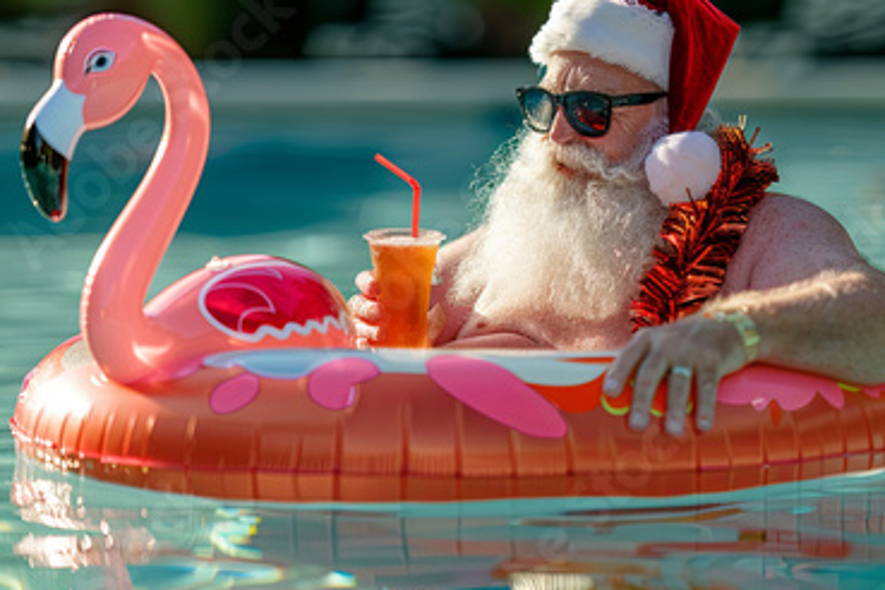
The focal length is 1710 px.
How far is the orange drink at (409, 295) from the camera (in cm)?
386.3
